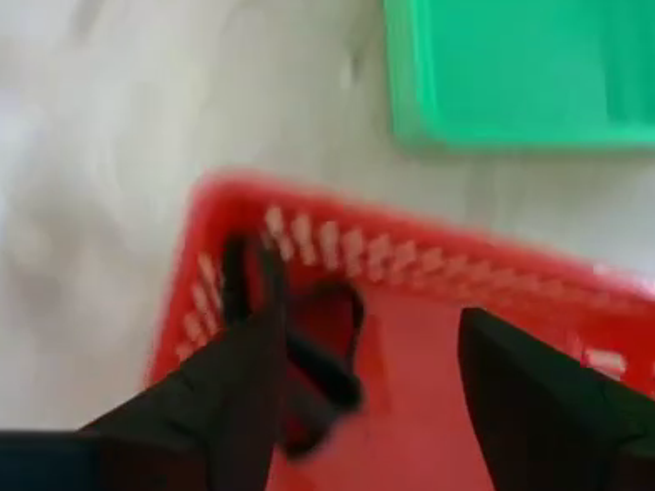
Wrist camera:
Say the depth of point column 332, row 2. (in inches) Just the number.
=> 7.4
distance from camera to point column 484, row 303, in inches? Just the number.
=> 7.2
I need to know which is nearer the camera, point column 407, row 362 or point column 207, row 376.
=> point column 207, row 376
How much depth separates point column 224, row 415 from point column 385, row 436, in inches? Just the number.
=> 4.7
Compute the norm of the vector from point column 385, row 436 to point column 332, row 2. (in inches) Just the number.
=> 5.9
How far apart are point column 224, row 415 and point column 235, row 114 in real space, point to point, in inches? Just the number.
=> 5.2
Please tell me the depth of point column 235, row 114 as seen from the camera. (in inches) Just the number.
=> 7.0
